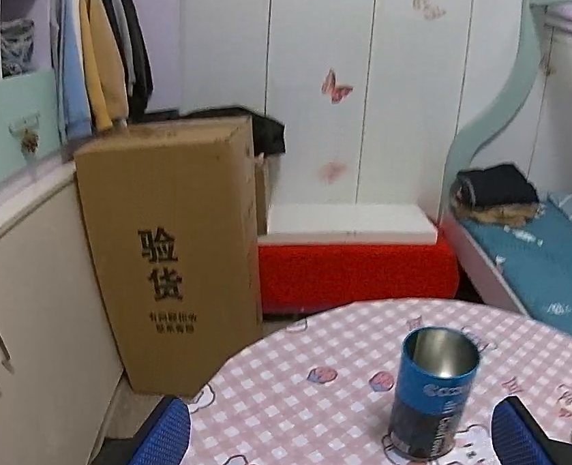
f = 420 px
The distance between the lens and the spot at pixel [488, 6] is 141 centimeters.
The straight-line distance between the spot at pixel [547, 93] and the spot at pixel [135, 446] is 199 centimeters.
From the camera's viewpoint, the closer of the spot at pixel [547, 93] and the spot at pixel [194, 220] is the spot at pixel [194, 220].
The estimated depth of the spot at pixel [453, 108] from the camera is 161 centimeters.
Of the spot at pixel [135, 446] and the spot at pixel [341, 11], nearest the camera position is the spot at pixel [135, 446].
